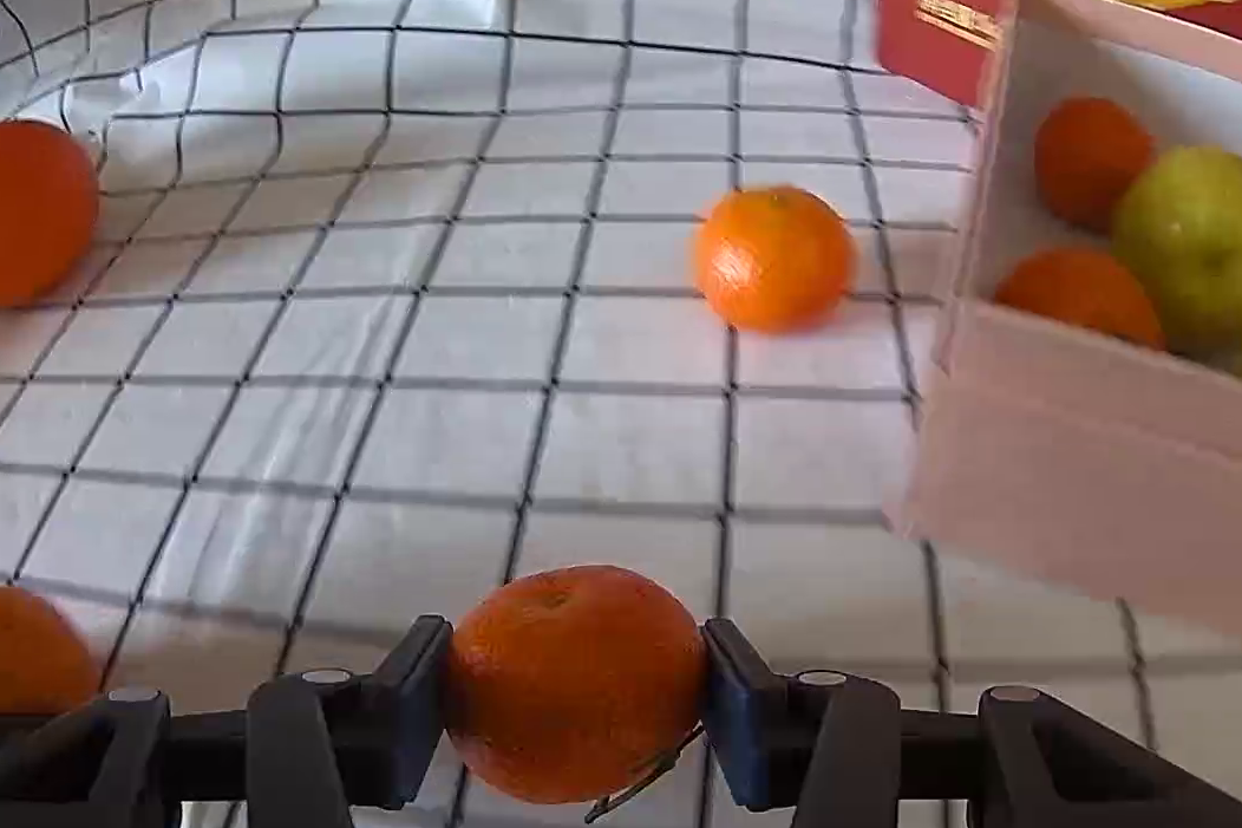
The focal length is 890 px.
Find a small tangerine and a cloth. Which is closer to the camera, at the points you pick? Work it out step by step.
Small tangerine: at (775, 258), depth ≈ 21.8 cm
Cloth: at (442, 164), depth ≈ 32.2 cm
Compare the depths: 21.8 < 32.2
Closer: small tangerine
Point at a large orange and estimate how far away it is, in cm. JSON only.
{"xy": [7, 213], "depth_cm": 26.4}
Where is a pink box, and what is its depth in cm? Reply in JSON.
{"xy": [1187, 460], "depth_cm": 13.4}
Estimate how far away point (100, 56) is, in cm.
36.6
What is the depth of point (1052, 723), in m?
0.075
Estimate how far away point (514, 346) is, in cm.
24.8
